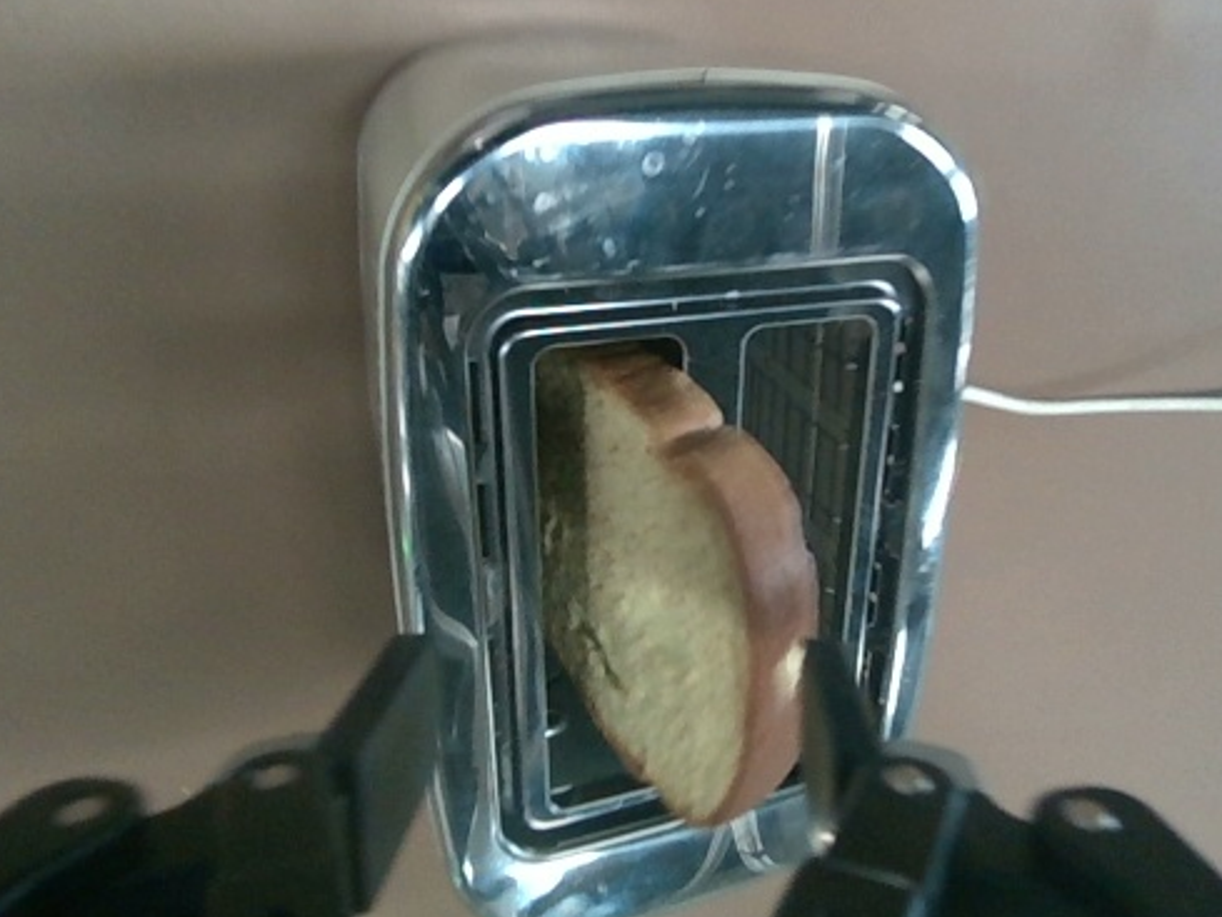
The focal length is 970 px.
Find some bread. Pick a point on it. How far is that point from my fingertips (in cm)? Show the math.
Where the fingertips would meet: at (627, 685), depth: about 16.4 cm
Bread: at (675, 565), depth: about 21.2 cm
Forward = object depth - fingertip depth = 21.2 - 16.4 = 4.8 cm
Right of the fingertips: about 0.8 cm
Down from the fingertips: about -0.9 cm
Straight-line distance = sqrt(forward^2 + right^2 + down^2) = sqrt(4.8^2 + 0.8^2 + (-0.9)^2) = 4.9 cm
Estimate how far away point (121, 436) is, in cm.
36.9
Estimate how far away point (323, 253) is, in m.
0.372
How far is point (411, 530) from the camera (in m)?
0.229
